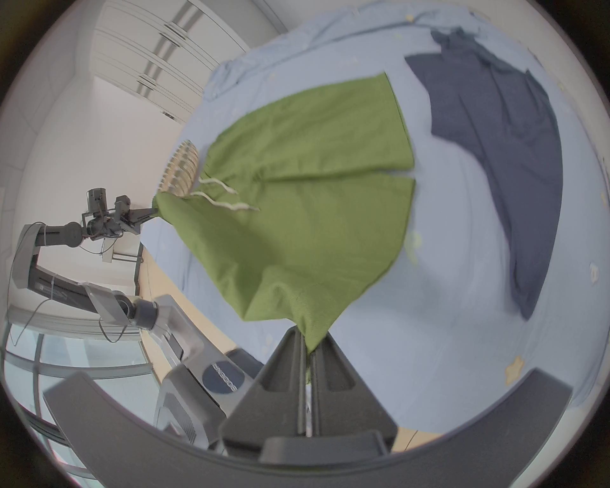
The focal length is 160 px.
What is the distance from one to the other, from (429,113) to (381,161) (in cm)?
13.5

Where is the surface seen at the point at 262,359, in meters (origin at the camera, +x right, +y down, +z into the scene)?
(-0.067, 0.185, 0.226)

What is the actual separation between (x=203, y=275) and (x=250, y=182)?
23.5cm

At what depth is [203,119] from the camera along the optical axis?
2.124 ft

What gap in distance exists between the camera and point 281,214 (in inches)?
10.09

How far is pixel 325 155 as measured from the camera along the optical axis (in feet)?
0.74

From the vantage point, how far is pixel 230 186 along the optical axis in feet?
1.08

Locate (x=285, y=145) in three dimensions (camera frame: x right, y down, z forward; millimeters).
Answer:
(-35, -182, 273)

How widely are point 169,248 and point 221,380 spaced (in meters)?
0.48

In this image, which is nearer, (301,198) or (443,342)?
(443,342)

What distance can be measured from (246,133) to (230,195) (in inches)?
6.01

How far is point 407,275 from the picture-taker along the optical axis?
0.17 metres

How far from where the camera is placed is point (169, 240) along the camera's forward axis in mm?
491

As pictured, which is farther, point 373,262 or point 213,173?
point 213,173

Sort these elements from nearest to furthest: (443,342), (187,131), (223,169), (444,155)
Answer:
(443,342) → (444,155) → (223,169) → (187,131)

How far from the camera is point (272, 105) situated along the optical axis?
1.093ft

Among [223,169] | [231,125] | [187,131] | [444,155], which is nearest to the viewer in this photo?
[444,155]

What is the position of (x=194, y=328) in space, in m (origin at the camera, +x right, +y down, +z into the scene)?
(-0.274, 0.212, 0.337)

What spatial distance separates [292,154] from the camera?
0.25m

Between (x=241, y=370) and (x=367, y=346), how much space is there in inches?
9.85

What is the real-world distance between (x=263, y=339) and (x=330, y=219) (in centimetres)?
20.9

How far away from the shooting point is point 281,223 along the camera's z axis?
251 mm

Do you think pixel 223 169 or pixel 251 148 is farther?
pixel 223 169
